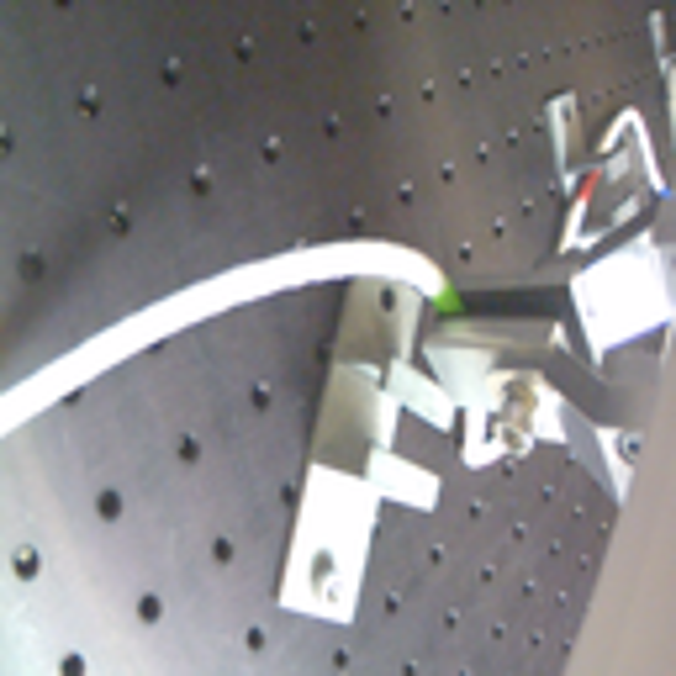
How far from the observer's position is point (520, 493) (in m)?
0.236

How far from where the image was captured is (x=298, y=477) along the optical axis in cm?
16.8

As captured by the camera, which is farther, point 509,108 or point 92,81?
point 509,108

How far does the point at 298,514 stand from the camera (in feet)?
0.538

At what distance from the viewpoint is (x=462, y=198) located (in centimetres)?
21.4

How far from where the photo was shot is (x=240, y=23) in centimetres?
15.6

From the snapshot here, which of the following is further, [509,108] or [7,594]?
[509,108]

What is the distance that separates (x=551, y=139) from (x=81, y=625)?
0.255 metres

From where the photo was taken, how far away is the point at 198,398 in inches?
5.81

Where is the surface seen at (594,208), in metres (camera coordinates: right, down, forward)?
(0.139, -0.051, 0.272)

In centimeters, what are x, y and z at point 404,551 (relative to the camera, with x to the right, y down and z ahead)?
(2.5, 5.8, 19.3)

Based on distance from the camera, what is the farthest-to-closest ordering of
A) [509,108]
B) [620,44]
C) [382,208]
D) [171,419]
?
[620,44]
[509,108]
[382,208]
[171,419]

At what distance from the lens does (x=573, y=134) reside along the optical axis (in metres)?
0.267

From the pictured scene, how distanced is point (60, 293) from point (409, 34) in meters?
0.144

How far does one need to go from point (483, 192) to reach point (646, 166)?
18.1 centimetres

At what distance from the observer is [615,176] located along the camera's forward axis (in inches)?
9.76

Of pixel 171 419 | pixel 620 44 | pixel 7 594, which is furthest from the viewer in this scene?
pixel 620 44

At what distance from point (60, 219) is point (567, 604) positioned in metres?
0.269

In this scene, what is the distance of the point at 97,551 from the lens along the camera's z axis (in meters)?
0.130

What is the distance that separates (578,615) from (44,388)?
10.92 inches

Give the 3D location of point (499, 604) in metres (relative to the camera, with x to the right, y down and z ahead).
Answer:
(0.073, 0.089, 0.227)

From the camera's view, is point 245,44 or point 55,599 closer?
point 55,599

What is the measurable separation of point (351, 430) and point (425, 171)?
3.11 inches
